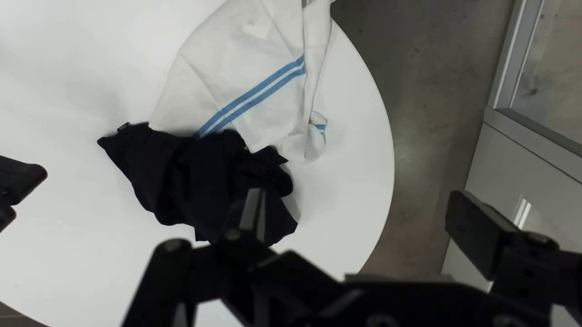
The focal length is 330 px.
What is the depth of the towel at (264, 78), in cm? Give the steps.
Real size ≈ 23.0 cm
Edges: (169, 74), (318, 81)
Size in the image = √((318 - 169)² + (81 - 74)²) = 149 px
Distance from the camera = focal length × real size / size in the image = 330 × 23.0 / 149 = 50.9 cm
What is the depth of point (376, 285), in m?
0.094
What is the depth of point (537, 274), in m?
0.091
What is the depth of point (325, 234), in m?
0.656
